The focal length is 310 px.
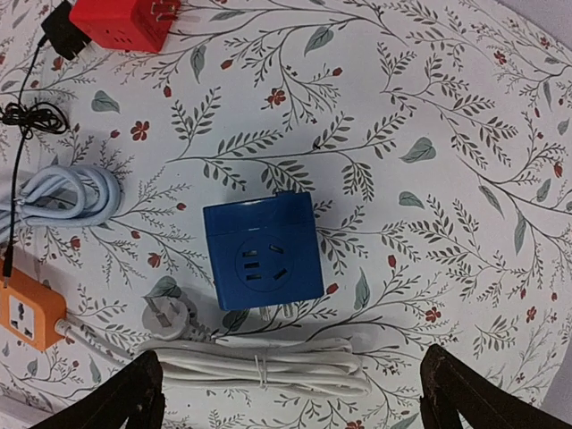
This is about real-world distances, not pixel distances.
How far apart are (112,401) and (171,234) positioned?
0.535 feet

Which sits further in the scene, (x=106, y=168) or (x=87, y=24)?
(x=106, y=168)

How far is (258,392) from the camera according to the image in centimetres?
22.3

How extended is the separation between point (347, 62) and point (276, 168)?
0.331 feet

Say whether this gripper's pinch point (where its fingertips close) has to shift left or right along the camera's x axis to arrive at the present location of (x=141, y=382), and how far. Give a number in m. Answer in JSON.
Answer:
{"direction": "left", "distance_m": 0.047}

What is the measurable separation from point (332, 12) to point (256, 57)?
0.076m

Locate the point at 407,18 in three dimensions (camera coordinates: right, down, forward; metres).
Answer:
(0.105, -0.169, 0.213)

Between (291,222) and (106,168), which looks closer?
(291,222)

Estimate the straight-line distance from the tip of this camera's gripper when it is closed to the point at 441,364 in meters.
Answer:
0.049

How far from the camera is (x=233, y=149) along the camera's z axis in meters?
0.215

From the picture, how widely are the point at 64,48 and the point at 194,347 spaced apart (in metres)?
0.269

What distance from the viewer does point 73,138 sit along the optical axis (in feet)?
0.688

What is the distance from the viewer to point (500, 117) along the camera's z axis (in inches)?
8.63

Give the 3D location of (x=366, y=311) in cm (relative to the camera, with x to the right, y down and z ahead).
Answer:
(6.2, 7.6, 22.2)

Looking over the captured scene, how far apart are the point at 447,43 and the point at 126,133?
0.282 metres

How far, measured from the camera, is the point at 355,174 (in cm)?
21.8

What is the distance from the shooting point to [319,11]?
0.693ft

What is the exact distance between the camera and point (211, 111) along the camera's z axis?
0.213m

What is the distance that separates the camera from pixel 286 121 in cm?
21.5

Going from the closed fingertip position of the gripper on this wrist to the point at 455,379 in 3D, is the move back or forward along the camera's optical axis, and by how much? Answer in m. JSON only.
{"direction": "back", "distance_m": 0.024}

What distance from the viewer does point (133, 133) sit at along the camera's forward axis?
21.2cm

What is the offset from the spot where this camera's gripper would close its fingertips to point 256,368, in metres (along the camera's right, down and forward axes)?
(-0.022, 0.054, 0.097)

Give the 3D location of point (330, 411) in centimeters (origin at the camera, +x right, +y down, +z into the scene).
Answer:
(3.7, 17.4, 22.6)

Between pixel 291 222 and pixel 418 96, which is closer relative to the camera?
pixel 291 222

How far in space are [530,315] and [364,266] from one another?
200 millimetres
